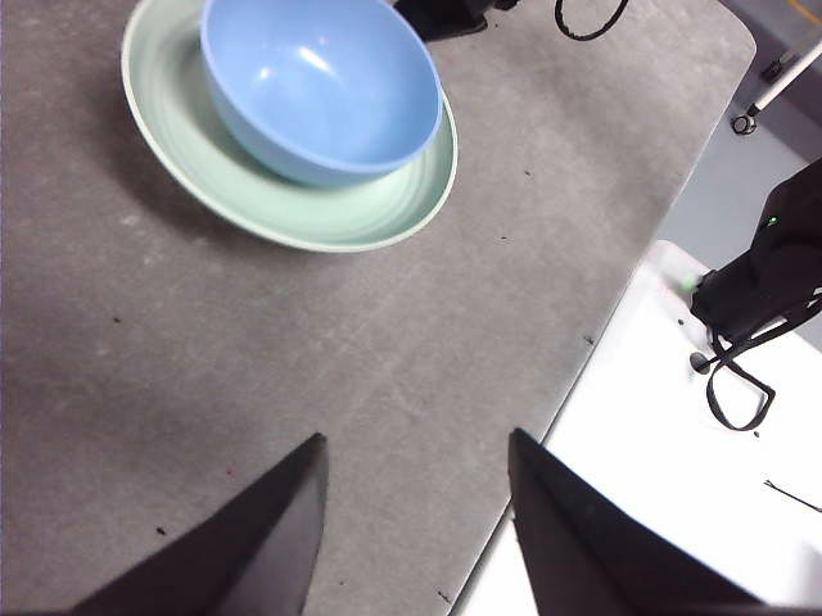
> Are the gripper fingertips closer than 20 centimetres to the plate at pixel [374, 205]?
no
